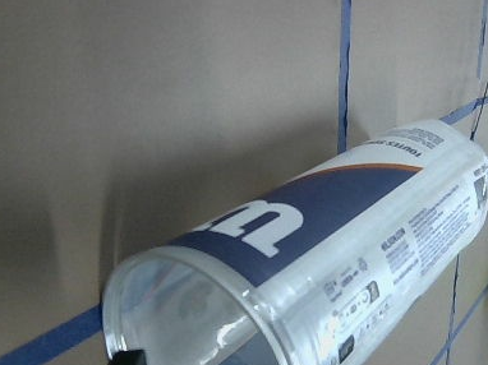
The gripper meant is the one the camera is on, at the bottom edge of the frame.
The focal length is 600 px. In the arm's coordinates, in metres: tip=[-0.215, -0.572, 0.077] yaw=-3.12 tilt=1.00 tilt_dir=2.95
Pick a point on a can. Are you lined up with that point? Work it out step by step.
Can: at (261, 309)
Spot straight below the gripper: (288, 338)
Gap right in the picture: about -0.003 m
Gap up in the picture: about 0.008 m
Picture right, in the arm's axes = (cos(yaw), sin(yaw)) = (cos(-3.12), sin(-3.12)) = (-1.000, -0.022)
Picture up, in the arm's axes = (-sin(yaw), cos(yaw)) = (0.022, -1.000)
Move = gap right * picture right + gap up * picture up = -0.003 * (-1.000, -0.022) + 0.008 * (0.022, -1.000) = (0.003, -0.008) m
New position = tip + move = (-0.215, -0.572) + (0.003, -0.008) = (-0.212, -0.580) m
Length of the move = sqrt(0.003^2 + (-0.008)^2) = 0.009 m
Lined up (within 0.02 m)? 0.009 < 0.02, so yes
